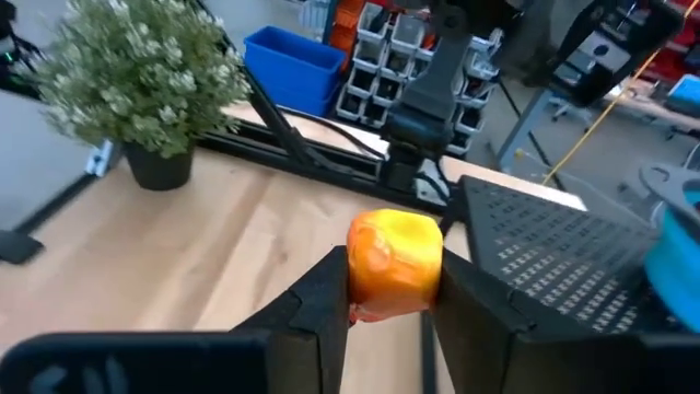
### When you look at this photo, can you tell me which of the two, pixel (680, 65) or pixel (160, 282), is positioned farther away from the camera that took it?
Pixel (680, 65)

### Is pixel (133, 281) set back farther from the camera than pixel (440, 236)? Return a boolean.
True

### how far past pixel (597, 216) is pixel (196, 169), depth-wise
~9.9 centimetres

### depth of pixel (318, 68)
~202.5 centimetres

